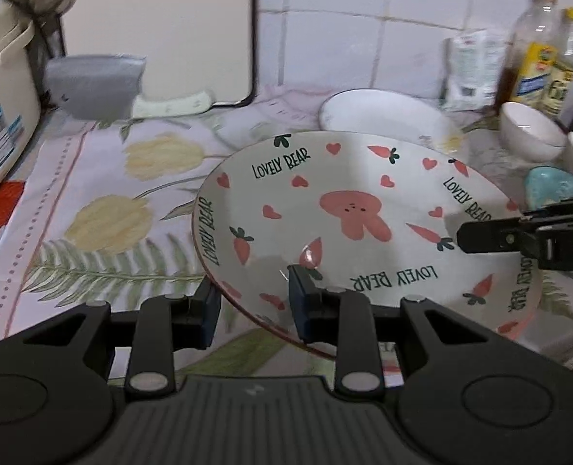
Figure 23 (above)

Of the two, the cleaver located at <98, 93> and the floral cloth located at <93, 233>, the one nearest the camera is the floral cloth.
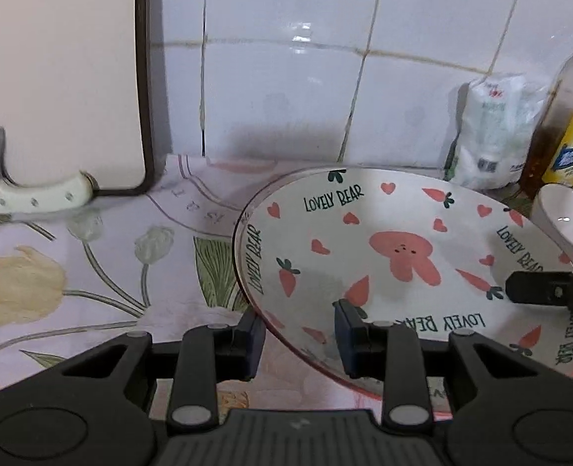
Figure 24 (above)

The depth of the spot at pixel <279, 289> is 7 inches.
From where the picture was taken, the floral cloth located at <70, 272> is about 10 inches away.
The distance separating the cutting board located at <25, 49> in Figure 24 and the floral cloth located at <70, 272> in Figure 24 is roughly 8 inches.
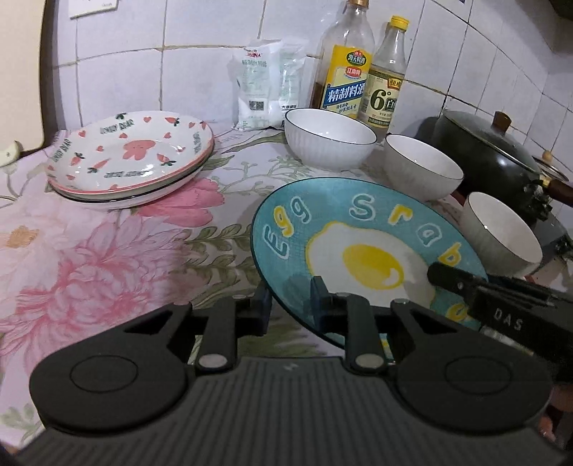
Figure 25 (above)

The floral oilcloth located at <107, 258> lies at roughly 7 inches from the camera.
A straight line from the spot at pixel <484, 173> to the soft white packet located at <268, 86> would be 15 inches long.
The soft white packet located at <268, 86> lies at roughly 14 inches from the camera.
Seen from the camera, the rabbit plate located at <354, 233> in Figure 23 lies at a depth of 8 inches.
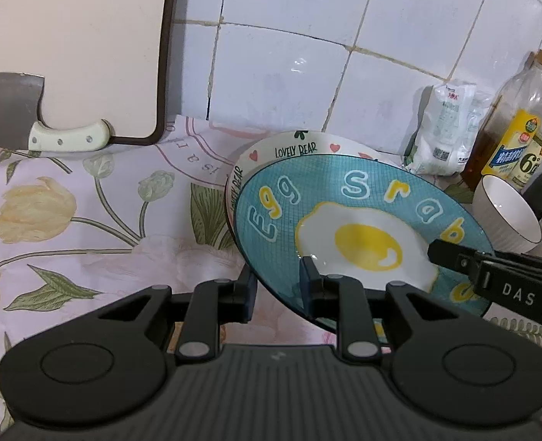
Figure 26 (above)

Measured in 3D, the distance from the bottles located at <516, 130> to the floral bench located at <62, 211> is 22 inches.
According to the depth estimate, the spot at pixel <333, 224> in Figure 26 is 9 inches from the camera.
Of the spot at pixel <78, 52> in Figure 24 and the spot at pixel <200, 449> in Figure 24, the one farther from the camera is the spot at pixel <78, 52> in Figure 24.
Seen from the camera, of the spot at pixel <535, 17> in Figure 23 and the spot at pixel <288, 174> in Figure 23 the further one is the spot at pixel <535, 17> in Figure 23.
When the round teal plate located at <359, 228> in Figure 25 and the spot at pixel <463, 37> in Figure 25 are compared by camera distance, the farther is the spot at pixel <463, 37> in Figure 25.
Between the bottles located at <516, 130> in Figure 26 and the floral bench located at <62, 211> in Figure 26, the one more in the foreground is the floral bench.
